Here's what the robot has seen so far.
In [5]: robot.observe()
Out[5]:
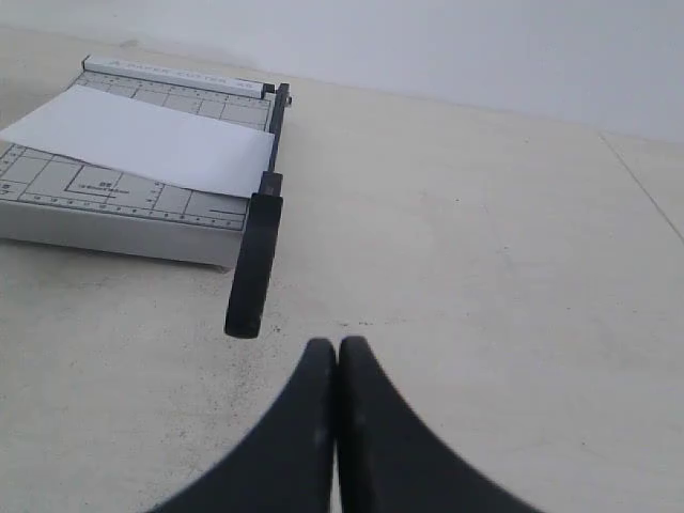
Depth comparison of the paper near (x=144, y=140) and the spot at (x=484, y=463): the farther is the paper near (x=144, y=140).
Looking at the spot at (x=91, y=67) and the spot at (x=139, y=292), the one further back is the spot at (x=91, y=67).
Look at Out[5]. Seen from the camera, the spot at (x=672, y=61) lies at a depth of 62.0 cm.
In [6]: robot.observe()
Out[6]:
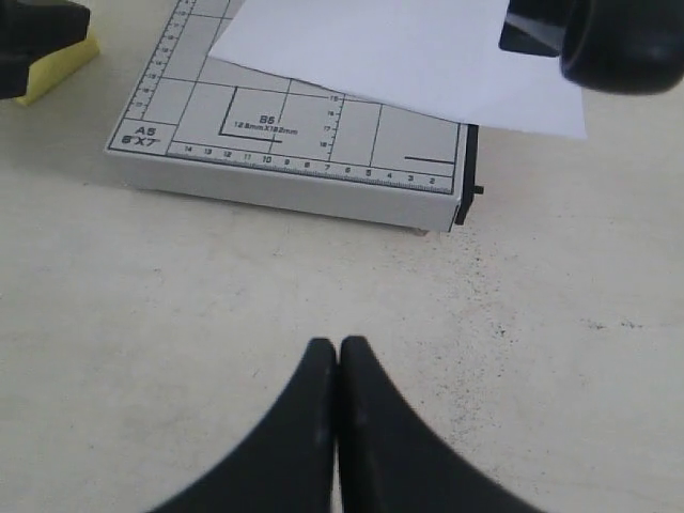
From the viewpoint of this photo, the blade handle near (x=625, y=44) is 8.0 cm away.
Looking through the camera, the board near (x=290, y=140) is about 26.4 cm away.
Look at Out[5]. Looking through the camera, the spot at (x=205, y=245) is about 35.3 cm away.
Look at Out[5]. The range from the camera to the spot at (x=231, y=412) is 28.7 cm.
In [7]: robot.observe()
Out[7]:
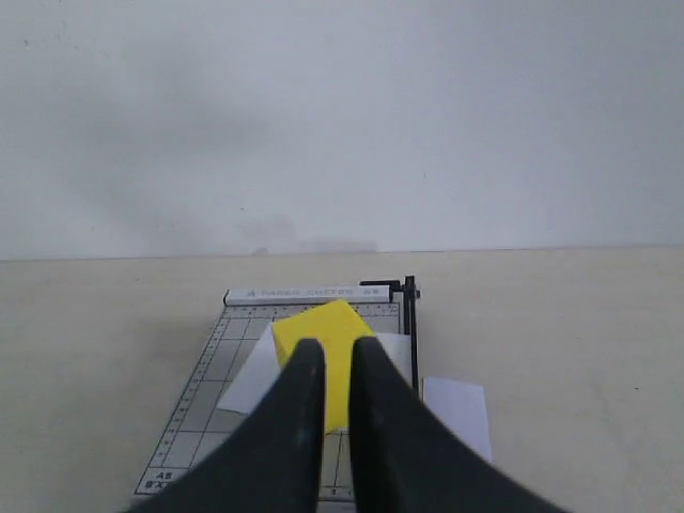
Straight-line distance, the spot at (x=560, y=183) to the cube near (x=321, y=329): 34.0 cm.
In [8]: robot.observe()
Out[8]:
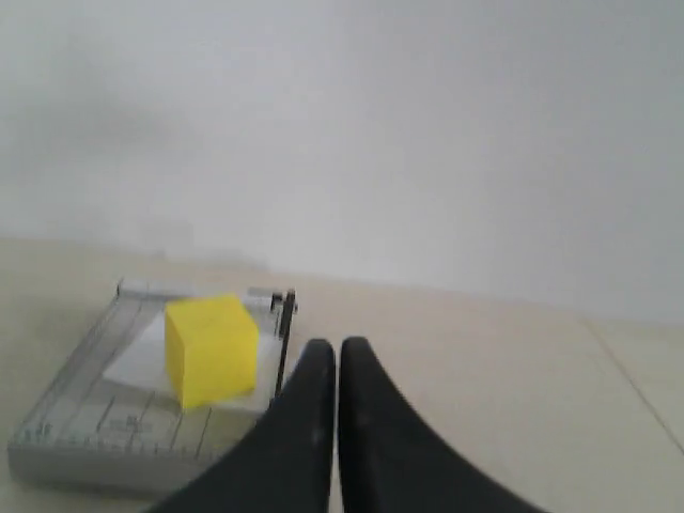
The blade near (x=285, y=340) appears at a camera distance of 52.9 cm.
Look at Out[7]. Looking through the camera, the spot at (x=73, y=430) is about 45.6 cm away.
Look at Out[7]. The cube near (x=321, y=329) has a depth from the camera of 37.4 cm.
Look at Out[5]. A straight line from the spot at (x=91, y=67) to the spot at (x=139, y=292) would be 26.0 cm long.
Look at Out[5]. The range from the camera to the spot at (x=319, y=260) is 39.5 cm.
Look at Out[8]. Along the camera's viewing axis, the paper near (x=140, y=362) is 47.5 cm out.
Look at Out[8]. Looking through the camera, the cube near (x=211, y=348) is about 41.3 cm away.
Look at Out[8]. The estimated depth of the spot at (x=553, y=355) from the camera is 63.5 cm.
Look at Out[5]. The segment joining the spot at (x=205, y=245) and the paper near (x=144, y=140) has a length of 11.8 cm.
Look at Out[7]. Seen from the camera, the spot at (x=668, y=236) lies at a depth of 58.4 cm.
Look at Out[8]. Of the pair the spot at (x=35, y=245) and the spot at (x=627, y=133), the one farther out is the spot at (x=35, y=245).
